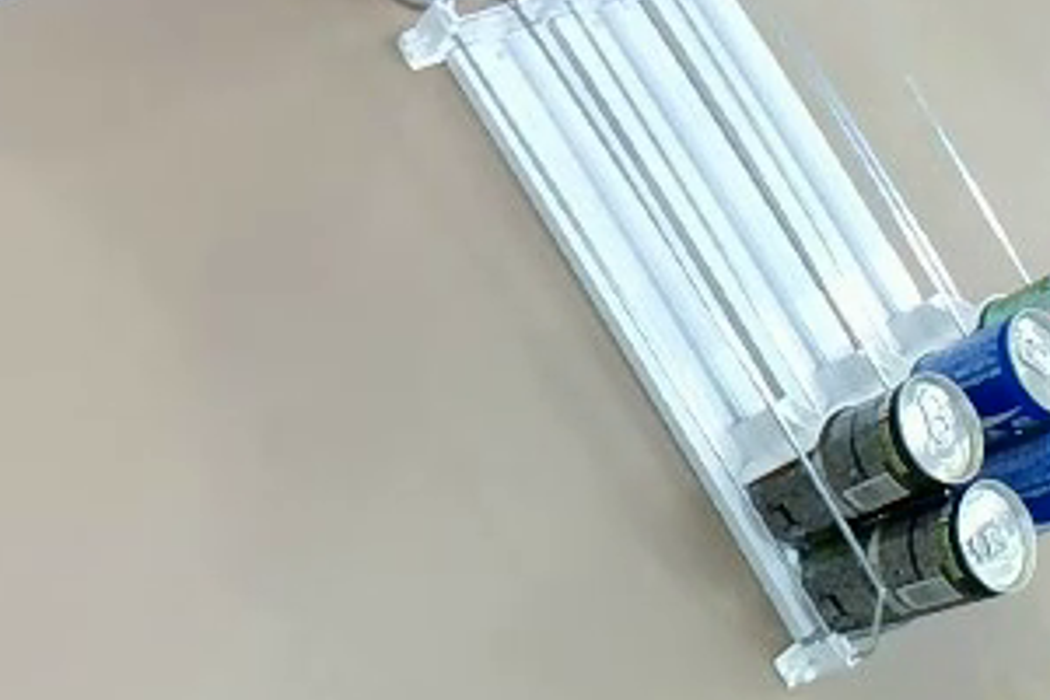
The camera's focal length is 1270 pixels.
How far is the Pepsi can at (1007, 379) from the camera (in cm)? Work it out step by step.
Real size ≈ 5.5 cm
Edge pixels: (980, 327), (1034, 430)
Size in pixels = √((1034 − 980)² + (430 − 327)²) = 116 px
Distance from the camera = focal length × real size / size in pixels = 1270 × 5.5 / 116 = 60.2 cm
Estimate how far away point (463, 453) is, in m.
0.564
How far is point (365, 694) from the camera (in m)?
0.516
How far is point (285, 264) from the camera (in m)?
0.539
